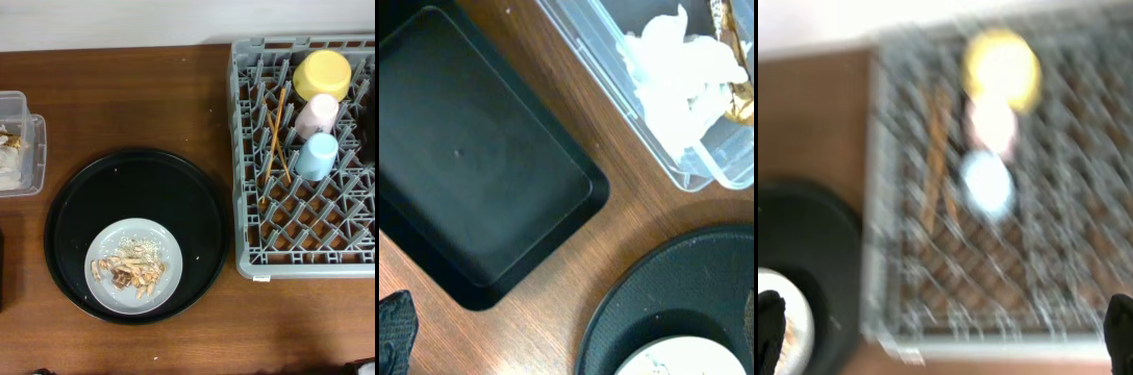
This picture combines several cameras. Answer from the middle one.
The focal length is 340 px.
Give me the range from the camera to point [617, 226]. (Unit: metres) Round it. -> approx. 0.38 metres
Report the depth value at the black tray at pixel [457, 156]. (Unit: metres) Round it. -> approx. 0.35 metres
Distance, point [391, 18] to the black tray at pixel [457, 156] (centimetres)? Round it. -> approx. 14 centimetres
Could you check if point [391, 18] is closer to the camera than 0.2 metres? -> nope
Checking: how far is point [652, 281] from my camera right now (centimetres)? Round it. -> approx. 39 centimetres
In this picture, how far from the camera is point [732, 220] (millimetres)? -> approx. 398 millimetres
